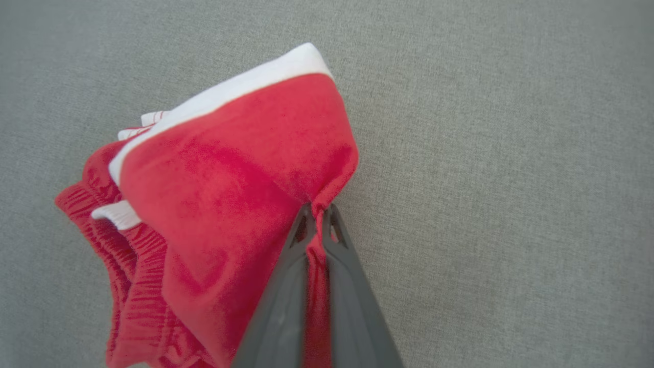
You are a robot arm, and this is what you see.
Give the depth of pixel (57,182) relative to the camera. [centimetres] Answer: 17.0 cm
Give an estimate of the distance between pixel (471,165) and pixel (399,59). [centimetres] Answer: 8.9 cm
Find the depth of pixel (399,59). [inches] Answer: 7.0 in
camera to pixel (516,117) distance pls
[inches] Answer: 6.4 in
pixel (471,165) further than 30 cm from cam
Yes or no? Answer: no
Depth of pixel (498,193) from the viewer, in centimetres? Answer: 15.0 cm
